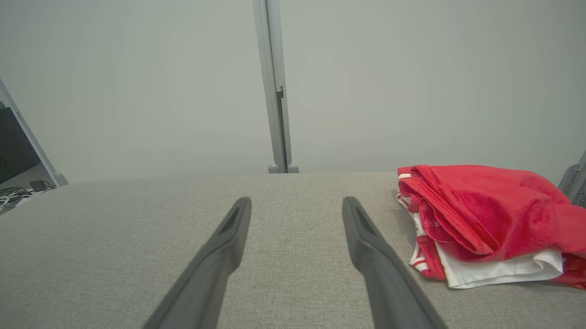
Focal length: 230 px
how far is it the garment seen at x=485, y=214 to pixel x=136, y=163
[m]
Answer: About 1.069 metres.
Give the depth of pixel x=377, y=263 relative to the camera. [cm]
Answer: That's 7.3 centimetres.
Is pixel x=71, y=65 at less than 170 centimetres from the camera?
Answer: yes
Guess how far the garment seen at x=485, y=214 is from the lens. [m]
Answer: I'd estimate 0.238 metres.
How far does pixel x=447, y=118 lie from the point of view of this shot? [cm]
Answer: It's about 68.1 centimetres away.
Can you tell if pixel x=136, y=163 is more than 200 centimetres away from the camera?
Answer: no
